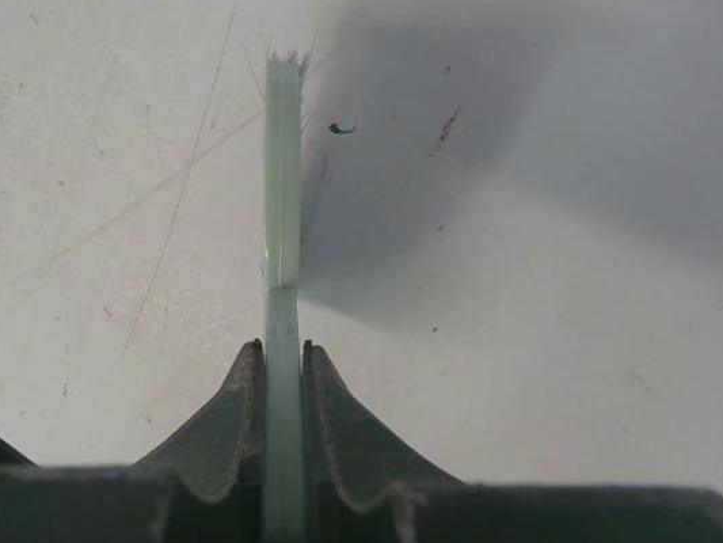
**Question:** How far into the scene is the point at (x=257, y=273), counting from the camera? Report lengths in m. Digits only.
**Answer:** 0.281

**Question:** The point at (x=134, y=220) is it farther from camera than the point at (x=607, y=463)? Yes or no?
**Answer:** yes

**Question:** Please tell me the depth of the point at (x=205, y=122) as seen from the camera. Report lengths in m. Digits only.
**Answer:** 0.281

